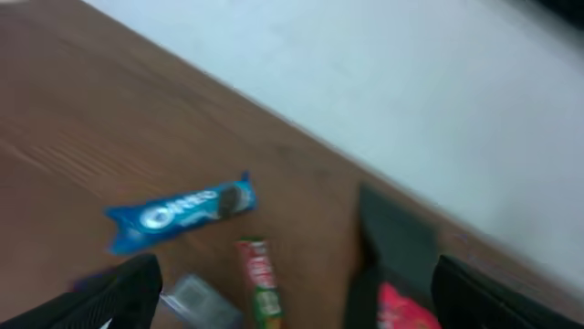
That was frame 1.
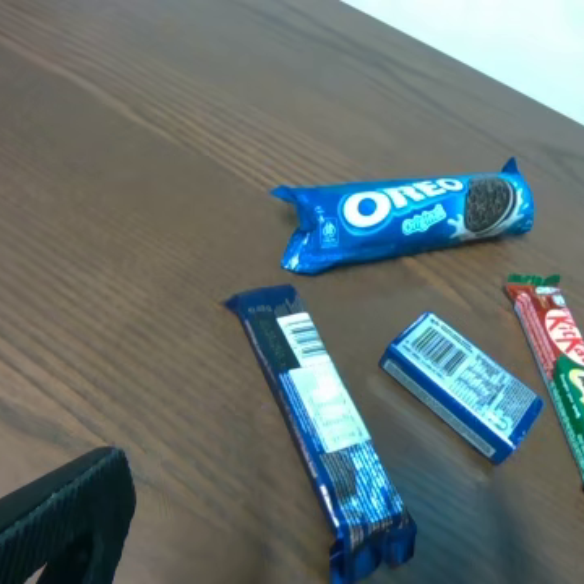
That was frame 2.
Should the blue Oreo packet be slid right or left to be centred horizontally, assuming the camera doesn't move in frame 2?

left

